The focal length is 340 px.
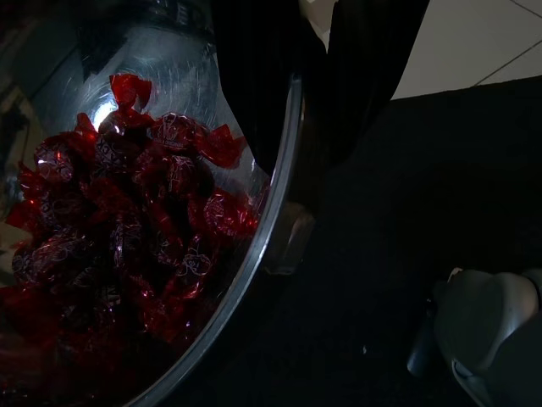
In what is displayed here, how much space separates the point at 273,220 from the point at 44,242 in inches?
5.48

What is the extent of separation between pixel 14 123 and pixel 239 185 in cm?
14.4

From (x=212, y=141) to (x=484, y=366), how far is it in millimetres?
275

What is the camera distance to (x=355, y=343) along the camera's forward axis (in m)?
0.610

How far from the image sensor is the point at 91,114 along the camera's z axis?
0.176 meters

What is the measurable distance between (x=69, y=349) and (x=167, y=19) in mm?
150

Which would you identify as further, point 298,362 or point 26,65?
point 298,362

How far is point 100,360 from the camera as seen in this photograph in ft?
0.447

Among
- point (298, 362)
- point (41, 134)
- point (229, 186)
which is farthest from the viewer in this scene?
point (298, 362)

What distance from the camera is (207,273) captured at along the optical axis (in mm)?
125

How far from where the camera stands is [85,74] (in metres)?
0.174

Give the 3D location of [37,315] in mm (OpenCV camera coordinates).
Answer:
(-103, 47, 146)

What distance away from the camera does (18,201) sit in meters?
0.180

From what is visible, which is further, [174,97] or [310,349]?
[310,349]

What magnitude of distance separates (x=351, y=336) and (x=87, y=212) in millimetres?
569

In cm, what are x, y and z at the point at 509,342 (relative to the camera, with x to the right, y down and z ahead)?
(17.8, 10.0, 24.8)

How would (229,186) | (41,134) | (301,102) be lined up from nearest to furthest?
1. (301,102)
2. (229,186)
3. (41,134)

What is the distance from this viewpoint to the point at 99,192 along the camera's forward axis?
151mm

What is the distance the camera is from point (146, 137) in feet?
0.506

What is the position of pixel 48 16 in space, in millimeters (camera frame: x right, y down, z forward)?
(-109, -94, 162)

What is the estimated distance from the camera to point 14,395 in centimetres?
13.4

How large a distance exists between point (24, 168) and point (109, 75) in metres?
0.073
